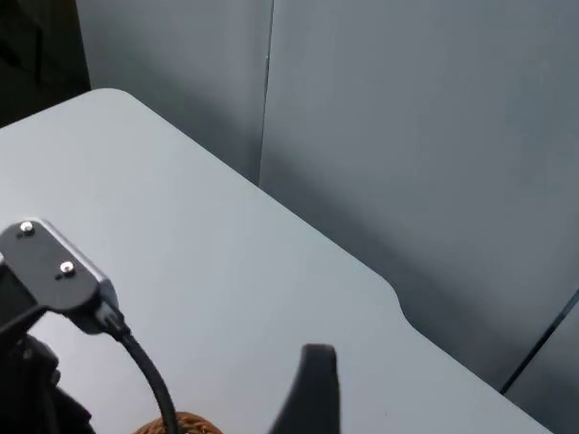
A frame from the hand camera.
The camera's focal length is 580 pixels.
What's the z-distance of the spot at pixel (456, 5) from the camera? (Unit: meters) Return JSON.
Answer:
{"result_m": 0.465}
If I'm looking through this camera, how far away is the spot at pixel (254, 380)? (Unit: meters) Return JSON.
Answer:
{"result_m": 0.522}
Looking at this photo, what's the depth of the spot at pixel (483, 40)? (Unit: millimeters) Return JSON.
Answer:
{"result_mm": 462}
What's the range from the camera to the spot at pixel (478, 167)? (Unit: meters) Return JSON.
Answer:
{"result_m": 0.520}
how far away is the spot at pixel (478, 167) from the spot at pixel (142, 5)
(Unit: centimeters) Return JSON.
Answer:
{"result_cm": 53.0}
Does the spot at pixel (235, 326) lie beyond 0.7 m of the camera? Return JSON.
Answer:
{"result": false}
